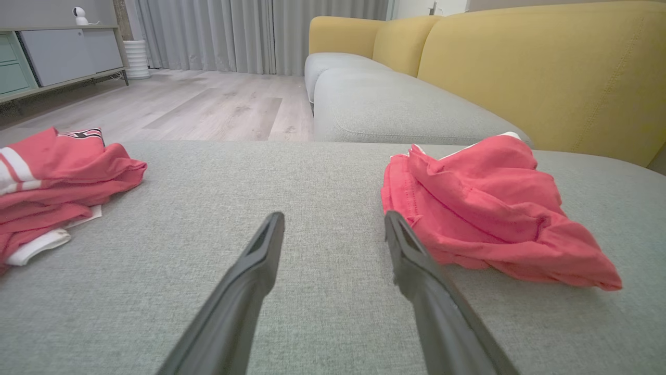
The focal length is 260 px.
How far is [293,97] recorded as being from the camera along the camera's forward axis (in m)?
2.31

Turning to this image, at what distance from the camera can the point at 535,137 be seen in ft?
2.36

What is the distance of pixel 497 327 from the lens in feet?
0.53

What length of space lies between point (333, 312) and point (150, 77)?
3.50 m

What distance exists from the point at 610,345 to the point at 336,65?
167.1 centimetres

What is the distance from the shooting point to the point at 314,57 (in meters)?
2.24

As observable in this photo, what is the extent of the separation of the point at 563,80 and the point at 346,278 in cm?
83.7

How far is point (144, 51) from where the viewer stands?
2.53 meters

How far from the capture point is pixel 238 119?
5.508 feet

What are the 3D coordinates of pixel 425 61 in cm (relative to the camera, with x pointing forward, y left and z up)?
(144.6, -52.7, 79.1)

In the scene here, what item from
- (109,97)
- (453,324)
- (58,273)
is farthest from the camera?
(109,97)

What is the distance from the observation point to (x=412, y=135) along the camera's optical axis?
2.004ft

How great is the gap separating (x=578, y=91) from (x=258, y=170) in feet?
2.61

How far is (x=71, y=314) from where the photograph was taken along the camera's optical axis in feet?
0.49

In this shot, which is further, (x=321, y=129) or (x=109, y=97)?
(x=109, y=97)

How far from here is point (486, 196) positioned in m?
0.16

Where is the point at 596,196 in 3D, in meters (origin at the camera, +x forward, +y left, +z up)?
(0.302, -0.325, 0.003)

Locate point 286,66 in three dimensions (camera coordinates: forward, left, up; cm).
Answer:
(334.0, 62.4, 174.9)

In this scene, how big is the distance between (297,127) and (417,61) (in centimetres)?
84.8

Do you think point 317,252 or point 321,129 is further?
point 321,129

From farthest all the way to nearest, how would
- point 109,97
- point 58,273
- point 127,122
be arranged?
1. point 109,97
2. point 127,122
3. point 58,273

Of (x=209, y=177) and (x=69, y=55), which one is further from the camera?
(x=69, y=55)

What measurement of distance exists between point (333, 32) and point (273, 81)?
0.86 metres
